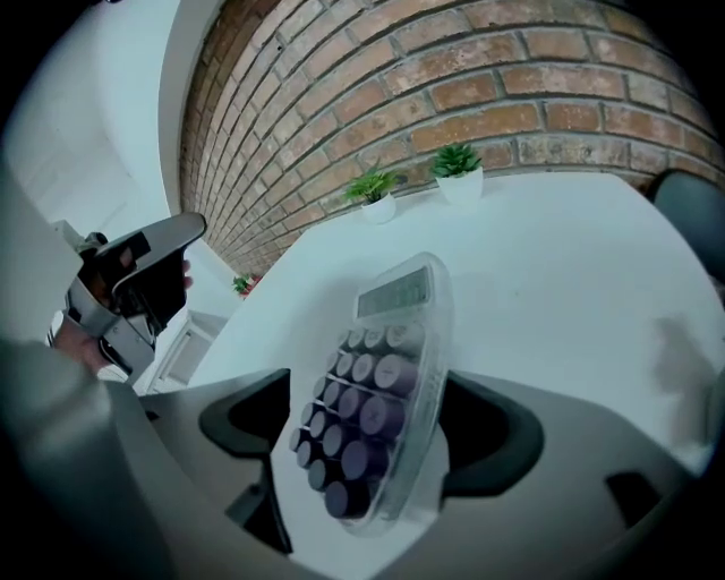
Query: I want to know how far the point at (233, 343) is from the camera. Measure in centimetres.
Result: It's about 29 centimeters away.
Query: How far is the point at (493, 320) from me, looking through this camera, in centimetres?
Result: Looks like 11 centimeters.
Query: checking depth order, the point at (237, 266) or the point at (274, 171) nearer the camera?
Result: Going with the point at (274, 171).
